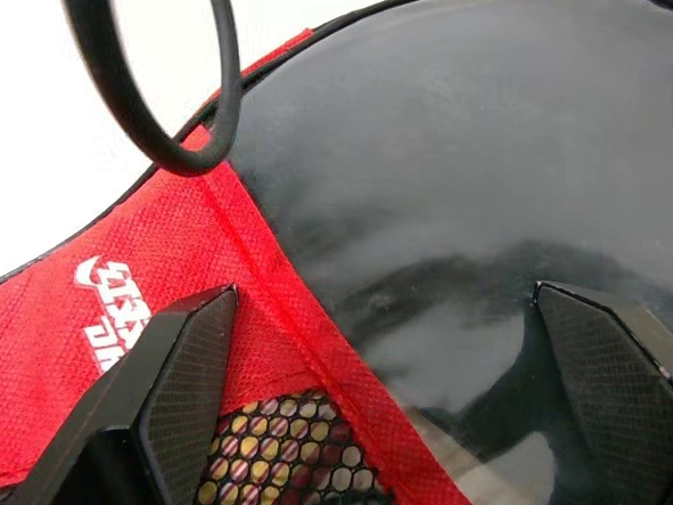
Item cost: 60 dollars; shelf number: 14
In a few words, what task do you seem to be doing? Possibly reaching to grasp a red fabric item
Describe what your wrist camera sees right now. Your two dark gripper fingers are open over a red fabric item with white printing and a black mesh section. Next to the red fabric is a smooth, shiny dark grey surface with reflections on it. A black cord or cable loops down from the top left, and the background there is bright white.
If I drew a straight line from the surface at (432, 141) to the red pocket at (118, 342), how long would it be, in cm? ~9.4 cm
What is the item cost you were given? The item cost is 60 dollars.
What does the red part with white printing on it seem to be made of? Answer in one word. Fabric
